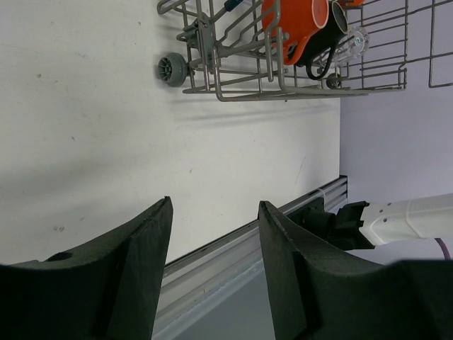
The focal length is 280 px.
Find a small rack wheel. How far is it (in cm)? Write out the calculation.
Position in the image: (172, 66)
Opposite edges: (172, 52), (172, 86)
Apparent size = 86 - 52 = 34 px
Actual size: about 3.5 cm
Depth = focal length * actual size / apparent size = 280 * 3.5 / 34 = 28.8 cm
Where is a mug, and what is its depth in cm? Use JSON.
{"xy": [302, 17], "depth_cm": 28.7}
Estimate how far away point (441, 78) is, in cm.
63.3
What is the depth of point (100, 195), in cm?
27.8
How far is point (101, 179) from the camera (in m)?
0.278
